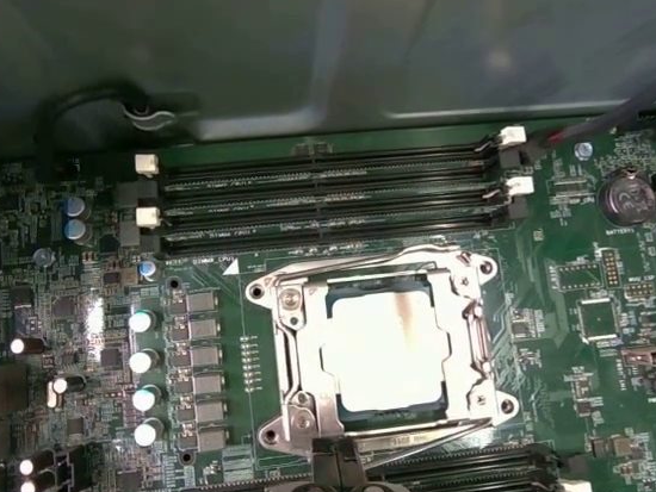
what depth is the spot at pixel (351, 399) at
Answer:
About 17.4 cm.
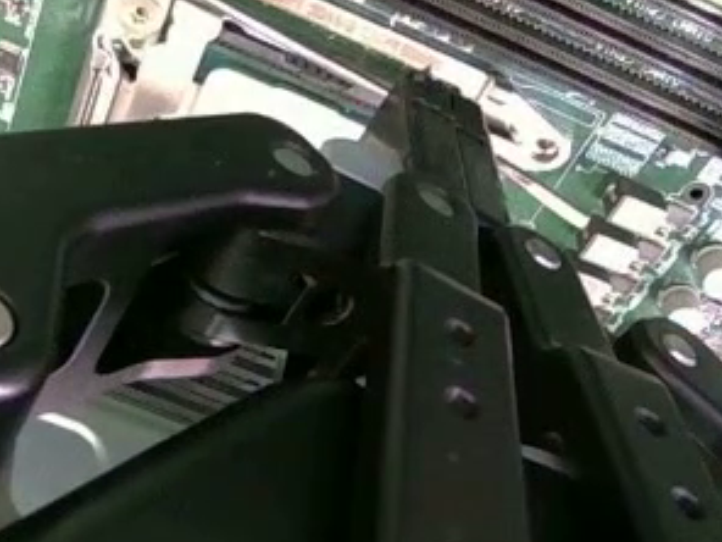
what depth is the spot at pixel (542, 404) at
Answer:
About 10.3 cm.
